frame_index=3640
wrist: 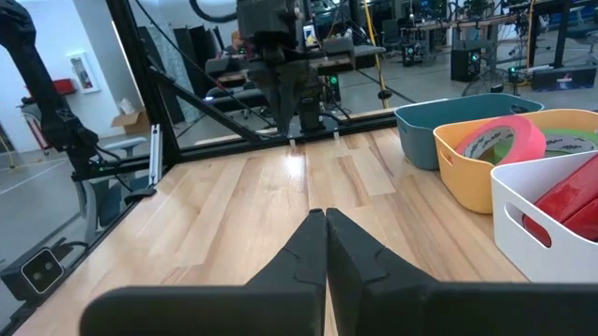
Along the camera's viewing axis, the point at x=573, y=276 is twenty-two centimetres out.
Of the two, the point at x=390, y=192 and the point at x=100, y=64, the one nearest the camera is the point at x=390, y=192.
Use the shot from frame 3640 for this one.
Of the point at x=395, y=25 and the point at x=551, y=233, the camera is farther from the point at x=395, y=25.
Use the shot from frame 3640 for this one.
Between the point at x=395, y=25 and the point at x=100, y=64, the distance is three hundred eighty-three centimetres.
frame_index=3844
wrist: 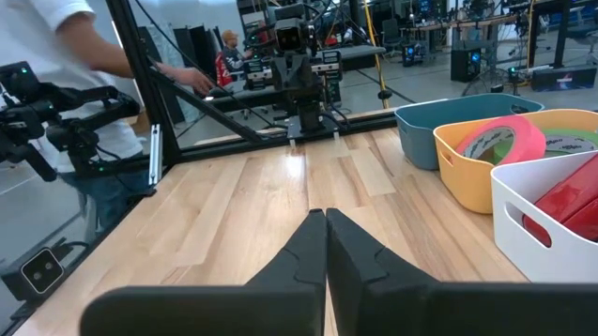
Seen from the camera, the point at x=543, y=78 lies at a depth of three hundred thirty-four centimetres.
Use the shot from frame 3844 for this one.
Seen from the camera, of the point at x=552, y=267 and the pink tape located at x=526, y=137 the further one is the pink tape located at x=526, y=137.
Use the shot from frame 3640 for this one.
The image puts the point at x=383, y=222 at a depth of forty centimetres.
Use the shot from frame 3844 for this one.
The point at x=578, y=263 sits twenty-one centimetres from the camera.
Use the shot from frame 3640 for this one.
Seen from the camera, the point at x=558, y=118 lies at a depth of forty-three centimetres.
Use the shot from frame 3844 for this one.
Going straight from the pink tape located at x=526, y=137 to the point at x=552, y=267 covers seventeen centimetres.
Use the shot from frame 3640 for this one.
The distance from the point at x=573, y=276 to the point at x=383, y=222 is twenty centimetres.
